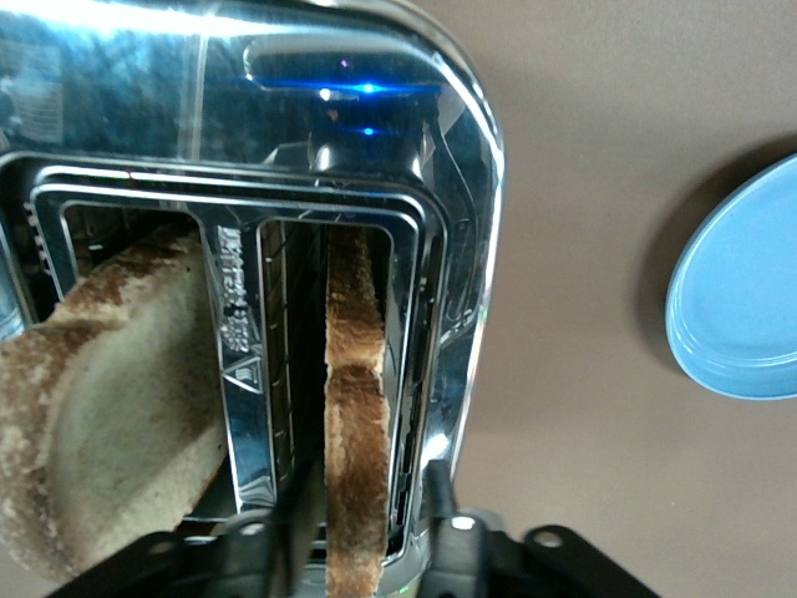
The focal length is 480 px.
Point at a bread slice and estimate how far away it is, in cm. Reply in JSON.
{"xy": [358, 410], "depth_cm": 12.8}
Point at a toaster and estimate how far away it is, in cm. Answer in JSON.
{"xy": [272, 123], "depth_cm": 11.4}
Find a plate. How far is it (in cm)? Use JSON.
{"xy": [731, 298], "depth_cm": 34.4}
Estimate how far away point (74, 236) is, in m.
0.133
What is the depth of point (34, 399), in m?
0.112
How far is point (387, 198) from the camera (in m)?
0.125
